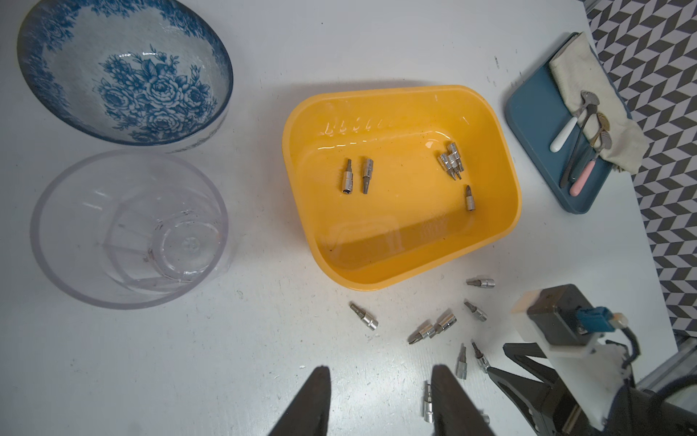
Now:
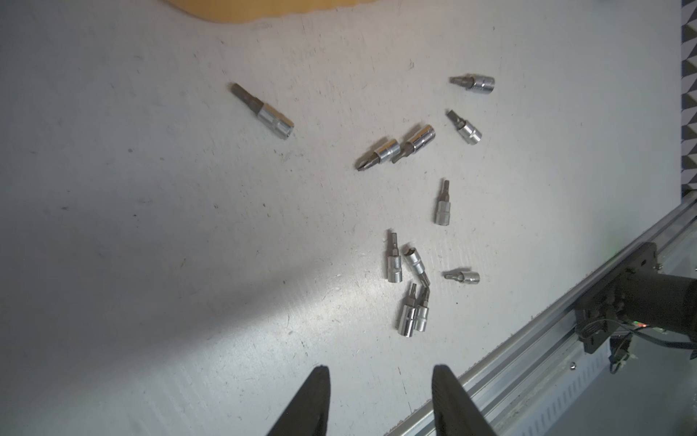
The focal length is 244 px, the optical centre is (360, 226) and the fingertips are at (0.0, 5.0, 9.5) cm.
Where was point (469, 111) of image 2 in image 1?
[479, 300]
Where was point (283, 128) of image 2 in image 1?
[373, 324]
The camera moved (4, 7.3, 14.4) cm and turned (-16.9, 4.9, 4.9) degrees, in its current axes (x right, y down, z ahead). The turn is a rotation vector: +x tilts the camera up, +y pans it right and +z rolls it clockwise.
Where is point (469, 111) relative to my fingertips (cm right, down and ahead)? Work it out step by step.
Match in image 1: (479, 300)
Lens distortion: small, but non-square pixels can throw off triangulation
Depth by eye ≈ 22.0 cm
Right of the camera ≈ 9.9 cm
Down from the camera ≈ -9.7 cm
From the fingertips = (right, down, depth) - fingertips = (9.9, -9.7, 22.0) - (0.0, 5.0, 9.5) = (9.9, -14.7, 12.5) cm
Between the fingers? no
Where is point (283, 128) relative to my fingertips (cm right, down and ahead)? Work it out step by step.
Match in image 1: (373, 324)
Lens distortion: small, but non-square pixels can throw off triangulation
Depth by eye ≈ 14.6 cm
Right of the camera ≈ -4.6 cm
Down from the camera ≈ -5.5 cm
From the fingertips = (right, down, depth) - fingertips = (-4.6, -5.5, 14.6) - (0.0, 5.0, 9.5) = (-4.6, -10.5, 5.1) cm
Between the fingers? no
